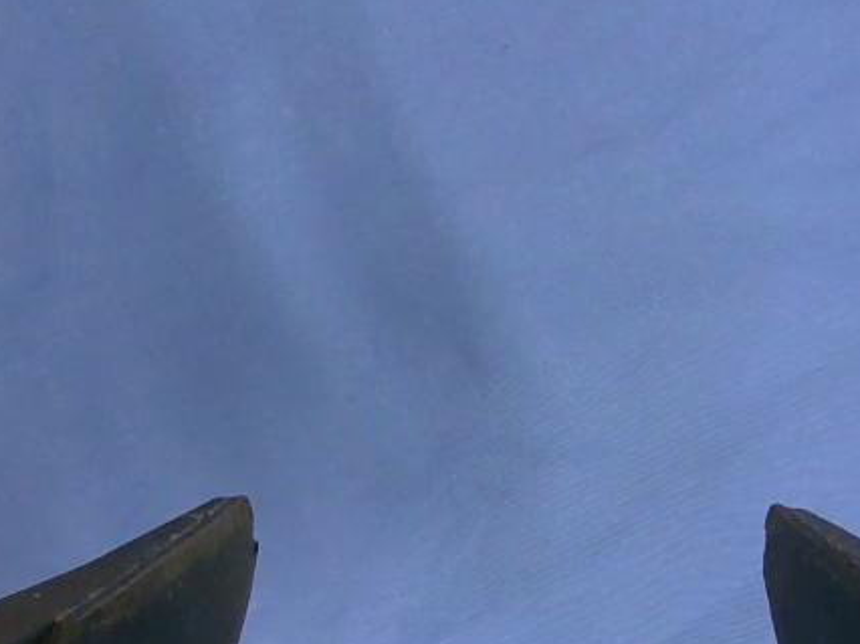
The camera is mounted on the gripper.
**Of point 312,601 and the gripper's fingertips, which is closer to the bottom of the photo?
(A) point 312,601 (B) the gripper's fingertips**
(A)

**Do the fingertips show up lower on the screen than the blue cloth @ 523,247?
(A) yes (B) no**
(A)

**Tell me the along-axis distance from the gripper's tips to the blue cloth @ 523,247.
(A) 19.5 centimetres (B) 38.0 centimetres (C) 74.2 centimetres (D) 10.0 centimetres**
(D)

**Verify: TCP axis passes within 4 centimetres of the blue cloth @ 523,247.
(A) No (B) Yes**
(B)

